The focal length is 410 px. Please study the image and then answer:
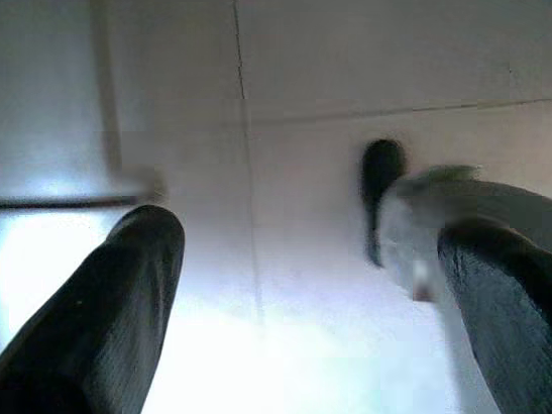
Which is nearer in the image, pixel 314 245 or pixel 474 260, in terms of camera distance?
pixel 474 260

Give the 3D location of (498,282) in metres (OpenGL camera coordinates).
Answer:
(0.042, -0.014, -0.076)

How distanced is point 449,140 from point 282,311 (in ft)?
1.224

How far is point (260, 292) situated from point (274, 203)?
151 mm

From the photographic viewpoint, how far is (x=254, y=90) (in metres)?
0.618

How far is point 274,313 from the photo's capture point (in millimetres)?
682

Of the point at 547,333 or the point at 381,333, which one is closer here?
the point at 547,333

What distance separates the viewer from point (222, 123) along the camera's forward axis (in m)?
0.630

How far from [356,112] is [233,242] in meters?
0.277

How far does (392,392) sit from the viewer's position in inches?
26.87

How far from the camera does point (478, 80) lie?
58.6 centimetres

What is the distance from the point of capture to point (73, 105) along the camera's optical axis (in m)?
0.646

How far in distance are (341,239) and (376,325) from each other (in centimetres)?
15.5

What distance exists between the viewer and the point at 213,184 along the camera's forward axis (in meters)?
0.648

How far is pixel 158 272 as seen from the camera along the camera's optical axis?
0.275 feet

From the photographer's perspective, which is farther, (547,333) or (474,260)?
(474,260)

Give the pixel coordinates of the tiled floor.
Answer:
(295,61)

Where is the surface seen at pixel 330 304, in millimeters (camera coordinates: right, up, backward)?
(89, -158, -667)
